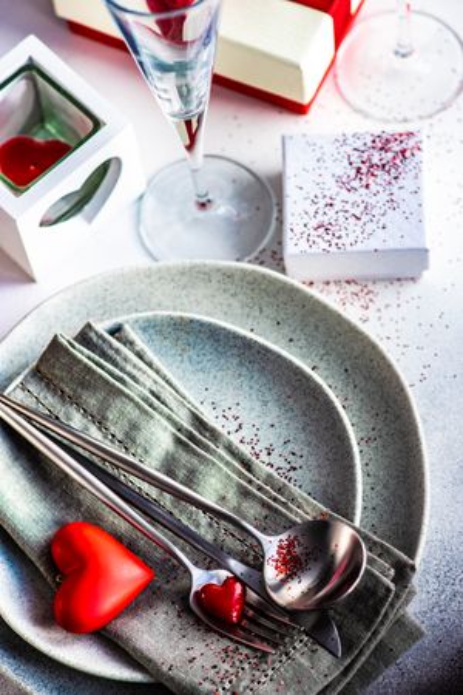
- i need the depth for the white box with glitter @ <354, 206>
Give it in inches. Leave out the unit.
= 42.5
- How broad is the red glossy heart ornament @ <94, 576>? Give it in inches. Leave out the unit.
= 2.0
- Is the white box with glitter @ <354, 206> small enough across to fit a 1 inch opening? Reply YES or NO.
= NO
- Range to the grey ceramic plate @ <263, 402>? Give it in inches. Leave out the unit.
= 40.4
- Please estimate how far the grey ceramic plate @ <263, 402> lies from the white box with glitter @ <354, 206>. Give it in inches. Leave out the unit.
= 5.0
